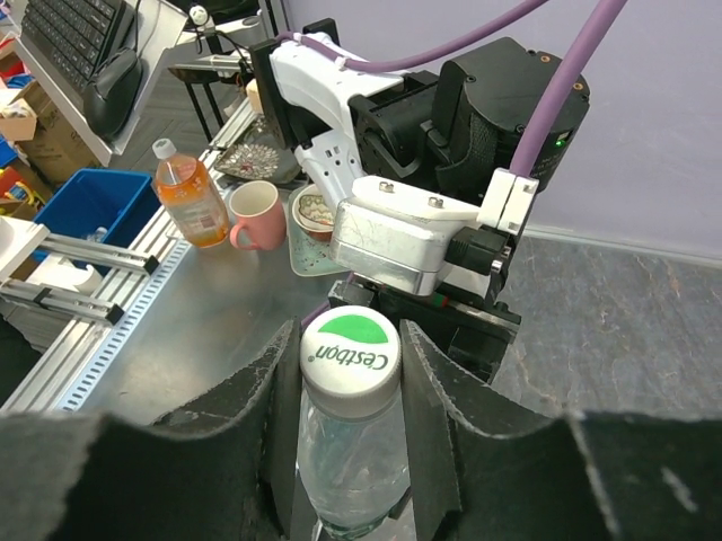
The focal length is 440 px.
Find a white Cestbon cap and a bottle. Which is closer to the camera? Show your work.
White Cestbon cap: at (350, 344), depth ≈ 13.1 cm
Bottle: at (184, 186), depth ≈ 70.1 cm
Comparison: 13.1 < 70.1
Closer: white Cestbon cap
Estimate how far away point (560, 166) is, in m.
0.702
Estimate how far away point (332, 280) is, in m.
0.731
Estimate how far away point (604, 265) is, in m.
0.690
